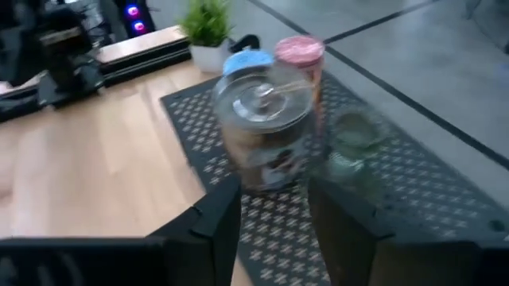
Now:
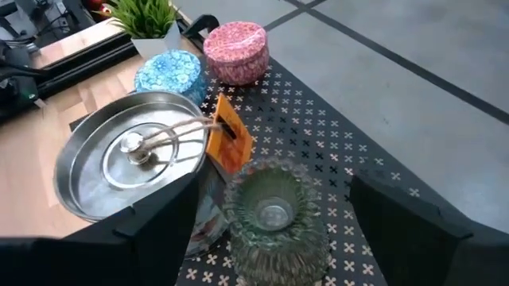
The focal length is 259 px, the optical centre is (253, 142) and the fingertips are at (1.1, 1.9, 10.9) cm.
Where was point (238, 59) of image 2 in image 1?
[304, 62]
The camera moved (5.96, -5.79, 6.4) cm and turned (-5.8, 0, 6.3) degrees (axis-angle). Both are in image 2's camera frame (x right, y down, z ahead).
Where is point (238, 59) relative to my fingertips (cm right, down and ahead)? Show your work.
Same point in image 1: (304, 62)
Lens distortion: small
Corrected for the turn = (304, 62) rotated by (5.8, 0, -6.3) degrees = (295, 27)
Parallax in x = 295 − 238 = 57 px
Pixels from centre = 295 − 253 = 42 px
Depth = (focal length × move right − pixels from centre × move ahead) ÷ parallax = (259 × 5.96 − 42 × 6.4) ÷ 57 = (1543.64 − 268.8) ÷ 57 = 1274.84 ÷ 57 = 22.4 cm
Right of the camera = (x − centre x) × depth ÷ focal length = (238 − 253) × 22.4 ÷ 259 = -1.3 cm
Down from the camera = (y − centre y) × depth ÷ focal length = (59 − 142) × 22.4 ÷ 259 = -7.2 cm
Offset = (right, down, depth) − fingertips = (-1.3, -7.2, 22.4) − (1.1, 1.9, 10.9) = (-2.4, -9.1, 11.5) cm
Between the fingers? no
